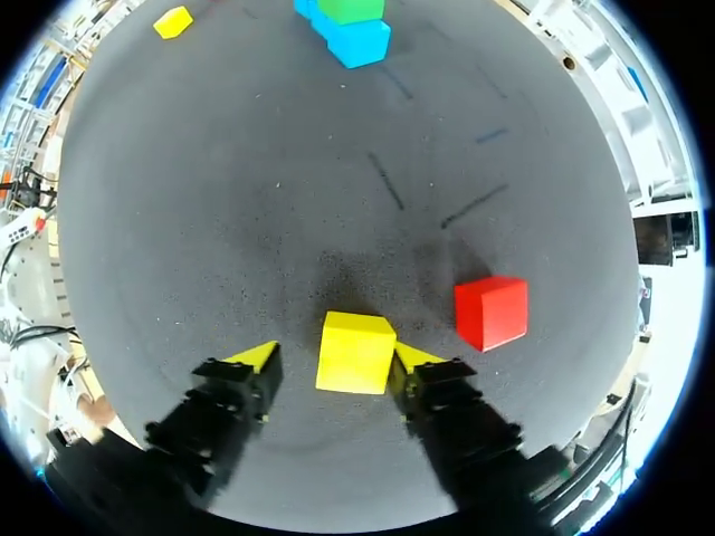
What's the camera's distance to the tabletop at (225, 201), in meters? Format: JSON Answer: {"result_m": 0.119}
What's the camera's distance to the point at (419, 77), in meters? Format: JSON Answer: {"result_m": 0.116}
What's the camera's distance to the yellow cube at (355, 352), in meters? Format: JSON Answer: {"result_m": 0.088}
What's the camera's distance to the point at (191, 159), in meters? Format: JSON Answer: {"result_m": 0.119}
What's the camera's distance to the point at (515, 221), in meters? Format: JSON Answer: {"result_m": 0.118}
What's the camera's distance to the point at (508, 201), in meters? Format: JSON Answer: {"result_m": 0.118}
